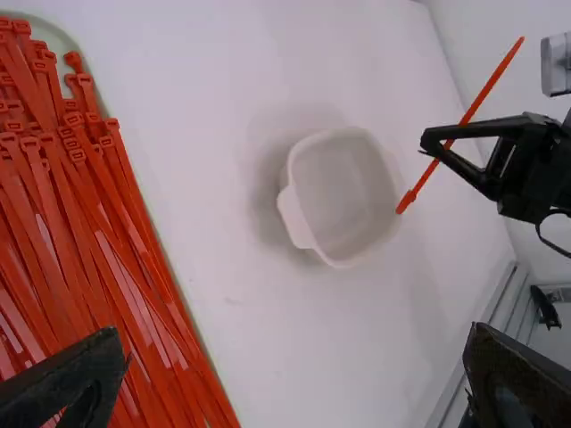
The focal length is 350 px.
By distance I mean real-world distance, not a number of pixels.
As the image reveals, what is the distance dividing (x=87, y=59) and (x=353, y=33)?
1.418 feet

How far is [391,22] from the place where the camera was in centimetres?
67.9

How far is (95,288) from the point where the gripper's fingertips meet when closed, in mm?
186

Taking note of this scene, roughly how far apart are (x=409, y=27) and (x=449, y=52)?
18.8 cm

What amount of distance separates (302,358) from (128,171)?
0.236 meters

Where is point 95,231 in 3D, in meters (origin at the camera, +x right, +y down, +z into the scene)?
(-0.134, 0.010, 0.234)

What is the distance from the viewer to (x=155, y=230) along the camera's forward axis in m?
0.266

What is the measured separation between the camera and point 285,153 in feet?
1.295

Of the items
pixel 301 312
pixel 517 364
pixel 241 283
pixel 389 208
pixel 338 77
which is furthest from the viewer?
pixel 338 77

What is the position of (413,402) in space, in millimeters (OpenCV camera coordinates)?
(157, 242, 450)

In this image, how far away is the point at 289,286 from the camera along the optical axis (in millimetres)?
356

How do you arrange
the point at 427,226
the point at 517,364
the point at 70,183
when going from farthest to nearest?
1. the point at 427,226
2. the point at 70,183
3. the point at 517,364

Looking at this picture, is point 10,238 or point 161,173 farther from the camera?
point 161,173

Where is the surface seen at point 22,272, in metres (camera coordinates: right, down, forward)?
(-0.160, 0.033, 0.203)

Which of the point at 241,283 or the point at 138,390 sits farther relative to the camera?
the point at 241,283

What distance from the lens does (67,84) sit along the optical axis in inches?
9.73

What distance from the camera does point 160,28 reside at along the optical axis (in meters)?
0.318

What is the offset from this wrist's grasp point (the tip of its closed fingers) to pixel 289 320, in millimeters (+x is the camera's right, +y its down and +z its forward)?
(-4, 68, 252)

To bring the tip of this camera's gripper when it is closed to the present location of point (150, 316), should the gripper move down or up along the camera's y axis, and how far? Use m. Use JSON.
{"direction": "down", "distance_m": 0.037}

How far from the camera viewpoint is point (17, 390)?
61 mm

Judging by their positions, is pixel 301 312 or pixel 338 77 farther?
pixel 338 77

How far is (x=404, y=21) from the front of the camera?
28.75 inches

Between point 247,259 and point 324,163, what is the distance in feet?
0.553

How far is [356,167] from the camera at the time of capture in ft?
1.535

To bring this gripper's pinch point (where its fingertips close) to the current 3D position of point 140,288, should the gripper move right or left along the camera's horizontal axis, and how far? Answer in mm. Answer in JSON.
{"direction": "left", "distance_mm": 109}

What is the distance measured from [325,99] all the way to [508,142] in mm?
256

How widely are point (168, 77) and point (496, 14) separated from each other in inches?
31.96
